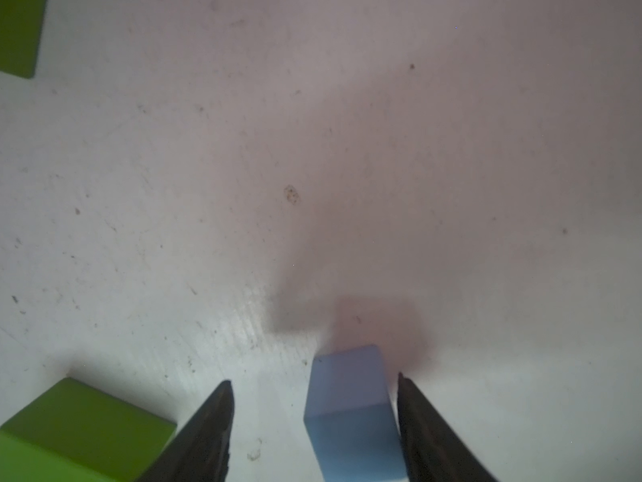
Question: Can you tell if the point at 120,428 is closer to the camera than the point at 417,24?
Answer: No

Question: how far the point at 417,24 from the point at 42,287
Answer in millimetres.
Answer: 178 millimetres

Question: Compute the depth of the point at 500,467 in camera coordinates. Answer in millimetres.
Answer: 129 millimetres

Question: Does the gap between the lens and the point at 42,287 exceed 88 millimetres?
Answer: Yes

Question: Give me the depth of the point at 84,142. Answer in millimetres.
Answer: 102 millimetres

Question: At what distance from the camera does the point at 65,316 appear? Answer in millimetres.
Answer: 119 millimetres

